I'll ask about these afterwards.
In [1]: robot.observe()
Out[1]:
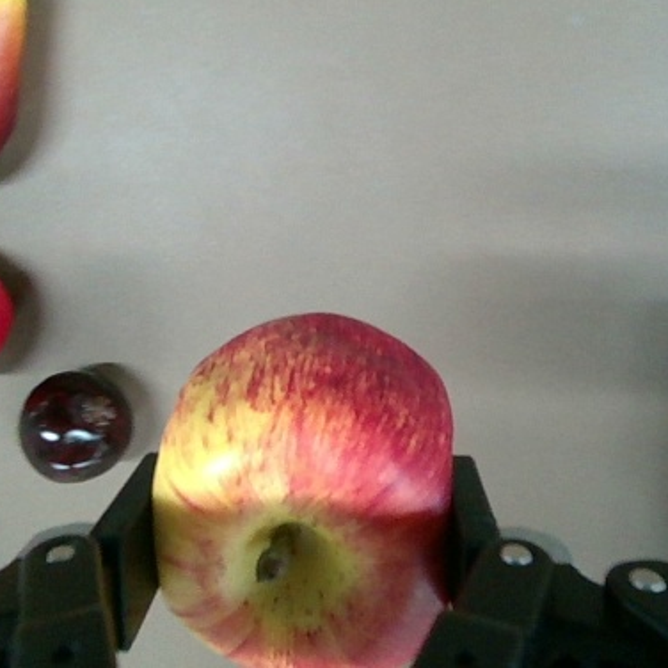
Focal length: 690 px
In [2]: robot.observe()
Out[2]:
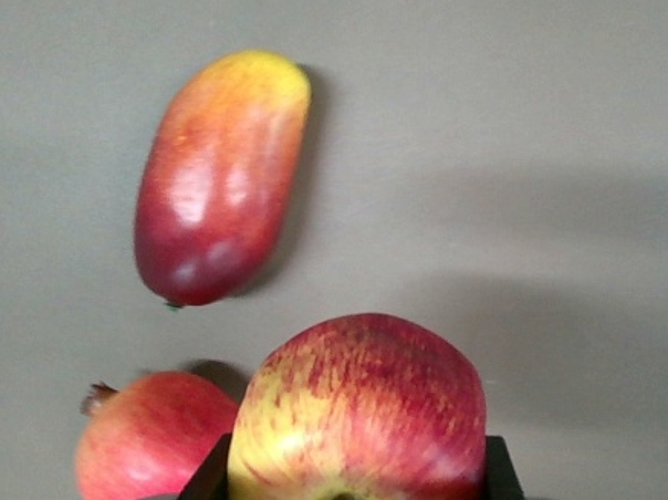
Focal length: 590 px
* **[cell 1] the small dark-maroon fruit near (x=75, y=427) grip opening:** 0.058 metres
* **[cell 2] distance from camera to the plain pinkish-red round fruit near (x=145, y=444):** 0.252 metres
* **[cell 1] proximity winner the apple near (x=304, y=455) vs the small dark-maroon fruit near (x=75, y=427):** the apple
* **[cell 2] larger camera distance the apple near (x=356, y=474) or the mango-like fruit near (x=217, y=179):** the mango-like fruit
